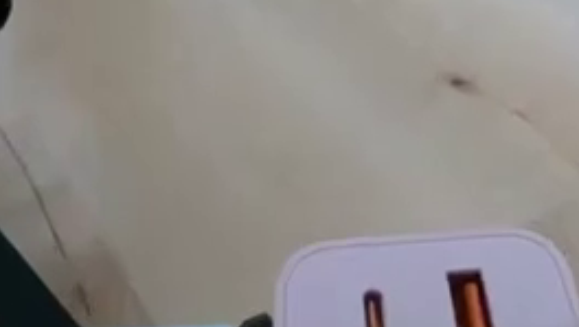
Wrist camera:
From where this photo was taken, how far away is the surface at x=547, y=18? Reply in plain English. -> About 10.5 inches.
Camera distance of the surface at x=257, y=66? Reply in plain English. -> The camera is 10.2 inches from the surface at x=257, y=66.
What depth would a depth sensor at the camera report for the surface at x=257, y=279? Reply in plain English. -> Around 7.9 inches.
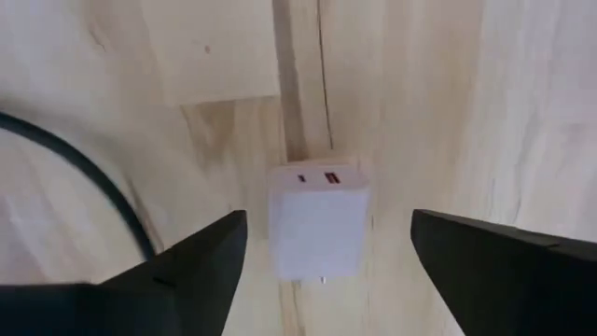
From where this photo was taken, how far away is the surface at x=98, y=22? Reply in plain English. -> About 4.2 inches.
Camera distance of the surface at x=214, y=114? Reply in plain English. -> The camera is 5.0 inches from the surface at x=214, y=114.
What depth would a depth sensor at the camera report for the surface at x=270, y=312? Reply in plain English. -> Around 7.0 inches.
